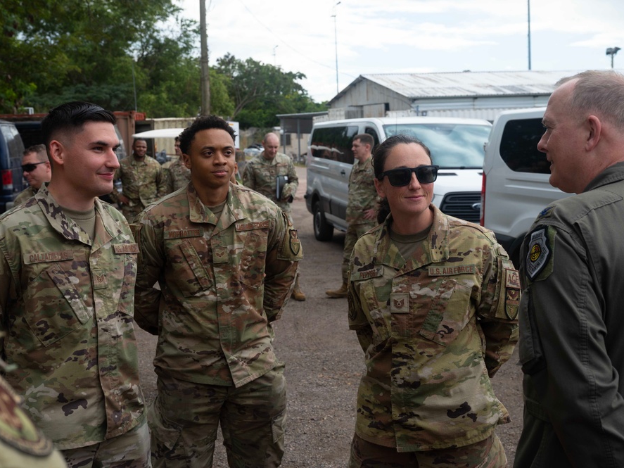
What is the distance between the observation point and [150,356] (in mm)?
5956

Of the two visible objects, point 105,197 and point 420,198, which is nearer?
point 420,198

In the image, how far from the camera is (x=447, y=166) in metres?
8.93

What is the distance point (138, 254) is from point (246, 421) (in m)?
0.96

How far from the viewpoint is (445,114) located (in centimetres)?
1926

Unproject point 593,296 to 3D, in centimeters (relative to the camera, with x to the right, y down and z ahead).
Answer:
(73, 16, 164)

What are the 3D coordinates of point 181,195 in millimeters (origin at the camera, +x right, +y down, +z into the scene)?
(-663, -193, 3175)

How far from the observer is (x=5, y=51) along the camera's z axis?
43.1 feet

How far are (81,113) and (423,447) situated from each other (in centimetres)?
192

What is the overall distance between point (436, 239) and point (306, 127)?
4538 centimetres

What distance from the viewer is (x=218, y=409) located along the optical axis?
9.93 feet

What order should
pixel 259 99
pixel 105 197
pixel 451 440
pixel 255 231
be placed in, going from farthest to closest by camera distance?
pixel 259 99
pixel 105 197
pixel 255 231
pixel 451 440

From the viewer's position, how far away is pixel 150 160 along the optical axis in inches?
414

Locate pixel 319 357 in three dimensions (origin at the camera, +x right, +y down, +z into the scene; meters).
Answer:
(0.07, 1.17, 5.97)

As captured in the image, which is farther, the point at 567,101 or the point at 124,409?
the point at 124,409

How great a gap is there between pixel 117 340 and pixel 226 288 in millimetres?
629

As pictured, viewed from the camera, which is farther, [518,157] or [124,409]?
[518,157]

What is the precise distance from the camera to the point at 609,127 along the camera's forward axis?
1.77m

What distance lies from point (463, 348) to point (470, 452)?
385 millimetres

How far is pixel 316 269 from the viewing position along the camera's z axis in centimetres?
982

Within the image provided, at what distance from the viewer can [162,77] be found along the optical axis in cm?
4084

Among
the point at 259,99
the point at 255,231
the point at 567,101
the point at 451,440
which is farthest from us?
the point at 259,99

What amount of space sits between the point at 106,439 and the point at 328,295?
5.83m
